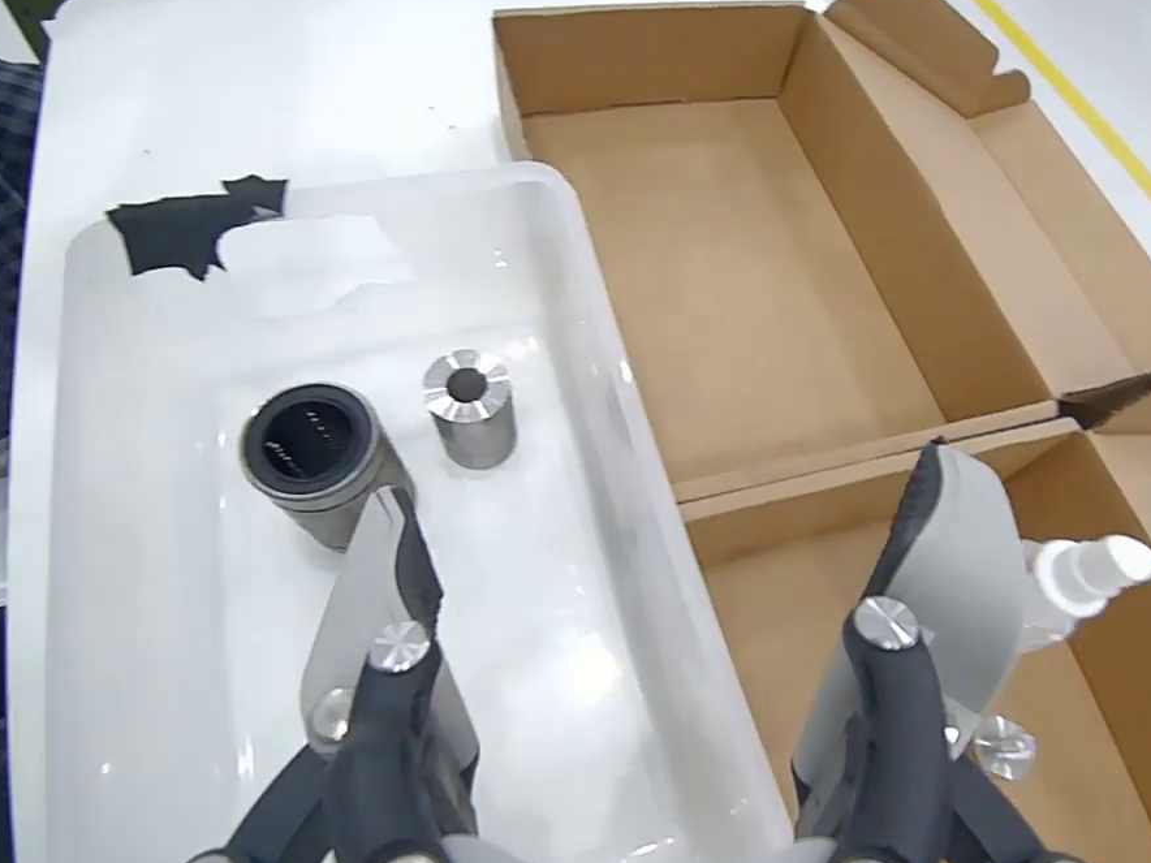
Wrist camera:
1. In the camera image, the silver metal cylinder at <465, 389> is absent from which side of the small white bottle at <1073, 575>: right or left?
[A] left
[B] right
[B] right
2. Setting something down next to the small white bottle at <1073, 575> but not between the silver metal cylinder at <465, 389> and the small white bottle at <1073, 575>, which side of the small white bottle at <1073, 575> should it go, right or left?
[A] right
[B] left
[A] right
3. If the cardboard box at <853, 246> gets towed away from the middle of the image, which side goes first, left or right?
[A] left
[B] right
[B] right
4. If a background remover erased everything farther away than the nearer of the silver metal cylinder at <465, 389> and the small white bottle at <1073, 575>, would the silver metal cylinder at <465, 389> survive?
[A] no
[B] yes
[A] no
